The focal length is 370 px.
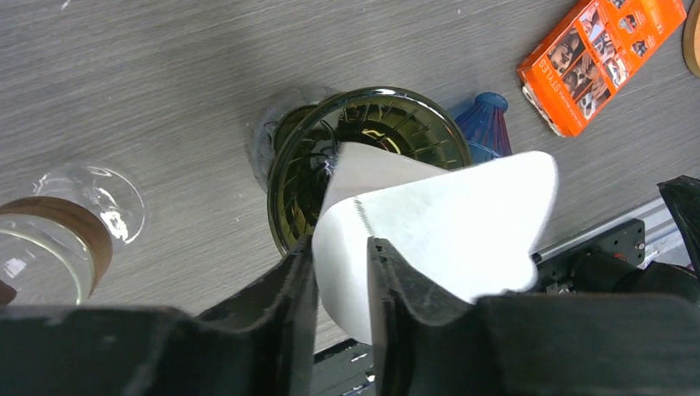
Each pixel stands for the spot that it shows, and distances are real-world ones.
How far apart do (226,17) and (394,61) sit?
0.479ft

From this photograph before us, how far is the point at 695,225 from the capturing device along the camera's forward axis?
0.19 metres

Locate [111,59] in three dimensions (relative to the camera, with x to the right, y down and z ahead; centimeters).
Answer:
(-17.8, -10.4, 27.4)

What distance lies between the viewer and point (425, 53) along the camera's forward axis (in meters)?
0.34

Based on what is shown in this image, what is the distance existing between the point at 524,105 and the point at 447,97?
9.2 centimetres

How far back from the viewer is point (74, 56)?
0.877ft

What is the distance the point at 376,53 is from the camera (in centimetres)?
32.9

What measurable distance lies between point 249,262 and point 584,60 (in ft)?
1.26

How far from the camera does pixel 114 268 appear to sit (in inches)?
12.48

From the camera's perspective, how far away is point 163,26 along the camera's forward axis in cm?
27.8

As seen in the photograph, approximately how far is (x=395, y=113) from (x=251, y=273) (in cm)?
23.9

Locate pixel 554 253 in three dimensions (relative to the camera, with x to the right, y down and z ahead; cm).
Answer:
(25.7, 7.0, 46.0)

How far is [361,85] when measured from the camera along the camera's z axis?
1.094 feet

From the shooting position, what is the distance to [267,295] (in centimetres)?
8.3

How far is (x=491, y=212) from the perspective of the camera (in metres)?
0.16

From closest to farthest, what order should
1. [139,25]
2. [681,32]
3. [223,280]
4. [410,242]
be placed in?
[410,242] → [139,25] → [223,280] → [681,32]

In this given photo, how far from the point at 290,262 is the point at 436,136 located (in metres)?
0.11

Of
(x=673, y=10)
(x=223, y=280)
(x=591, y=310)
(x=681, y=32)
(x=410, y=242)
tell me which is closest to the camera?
(x=591, y=310)

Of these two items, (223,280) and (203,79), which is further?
(223,280)

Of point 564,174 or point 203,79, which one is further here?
point 564,174

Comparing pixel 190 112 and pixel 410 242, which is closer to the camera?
pixel 410 242

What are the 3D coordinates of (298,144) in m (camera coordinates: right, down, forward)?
(-0.023, -0.024, 0.167)

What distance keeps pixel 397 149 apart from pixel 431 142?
0.067ft
